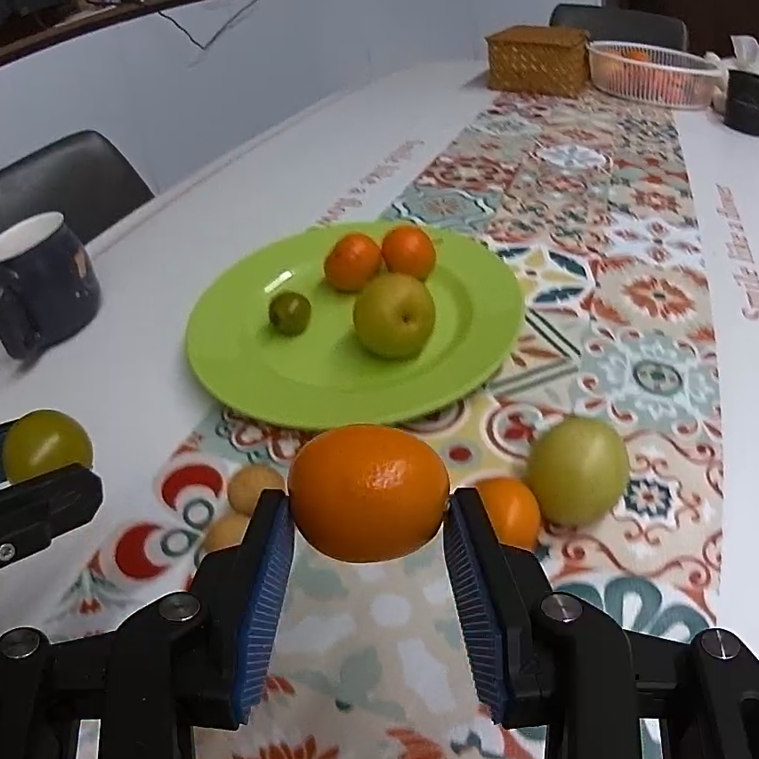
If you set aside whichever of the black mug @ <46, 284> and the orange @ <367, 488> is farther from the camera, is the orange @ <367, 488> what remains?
yes
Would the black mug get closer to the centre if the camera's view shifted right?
no
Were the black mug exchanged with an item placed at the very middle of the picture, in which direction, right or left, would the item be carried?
left
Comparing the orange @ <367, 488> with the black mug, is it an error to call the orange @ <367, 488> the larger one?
yes
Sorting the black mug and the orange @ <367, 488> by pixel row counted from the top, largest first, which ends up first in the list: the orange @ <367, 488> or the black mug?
the orange
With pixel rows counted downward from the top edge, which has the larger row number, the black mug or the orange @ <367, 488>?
the orange
